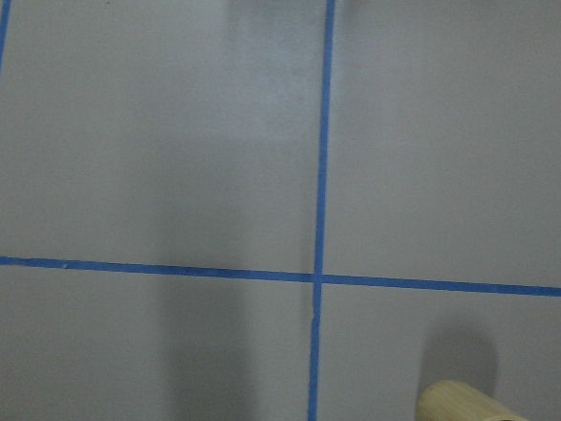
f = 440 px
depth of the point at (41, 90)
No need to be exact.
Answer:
roughly 21 in
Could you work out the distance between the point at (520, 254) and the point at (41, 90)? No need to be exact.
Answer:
roughly 24 in
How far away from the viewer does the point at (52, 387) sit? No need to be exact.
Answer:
roughly 19 in
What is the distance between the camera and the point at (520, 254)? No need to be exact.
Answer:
roughly 20 in
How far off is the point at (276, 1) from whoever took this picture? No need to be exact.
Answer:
roughly 22 in
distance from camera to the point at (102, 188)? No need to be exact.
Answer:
roughly 21 in
